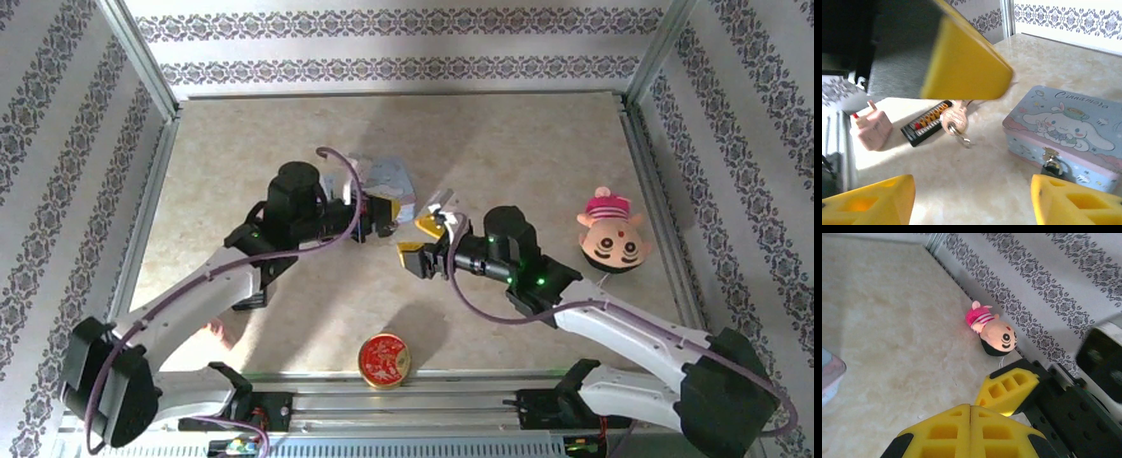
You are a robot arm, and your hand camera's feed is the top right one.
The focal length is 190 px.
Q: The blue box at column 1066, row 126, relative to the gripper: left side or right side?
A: Right
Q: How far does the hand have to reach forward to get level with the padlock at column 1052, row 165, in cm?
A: 14.8 cm
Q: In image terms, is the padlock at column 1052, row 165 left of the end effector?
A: Nope
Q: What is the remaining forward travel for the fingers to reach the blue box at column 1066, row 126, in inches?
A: 6.7 in
